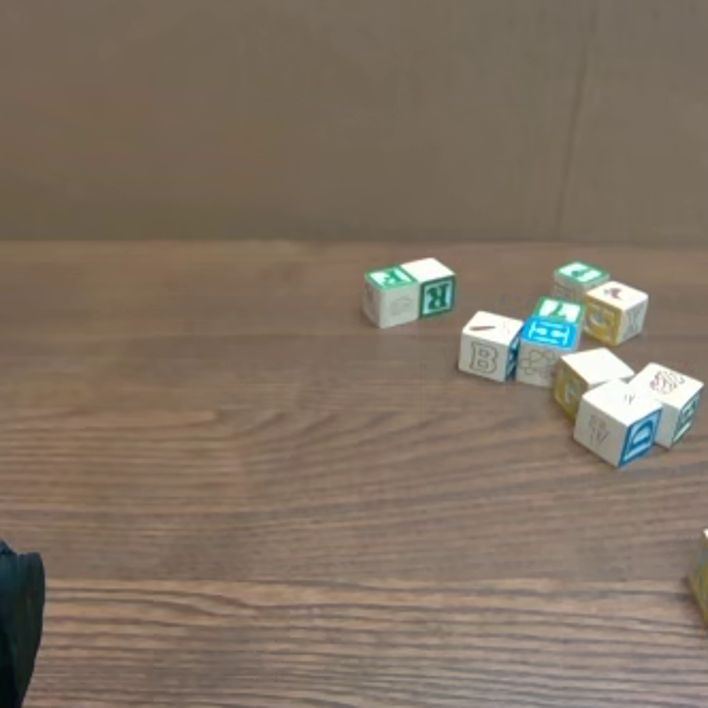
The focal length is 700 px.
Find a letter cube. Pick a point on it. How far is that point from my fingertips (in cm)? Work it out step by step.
Where the fingertips would meet: pixel (355, 582), depth ~ 9.5 cm
Letter cube: pixel (621, 412), depth ~ 34.7 cm
Ahead = object depth - fingertip depth = 34.7 - 9.5 = 25.2 cm
Right of the fingertips ~ 13.1 cm
Down from the fingertips ~ 0.4 cm
Total distance = sqrt(ahead**2 + right**2 + down**2) = sqrt(25.2**2 + 13.1**2 + 0.4**2) = 28.4 cm
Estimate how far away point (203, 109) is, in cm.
58.3
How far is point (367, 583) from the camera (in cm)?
29.3
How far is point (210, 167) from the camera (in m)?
0.609
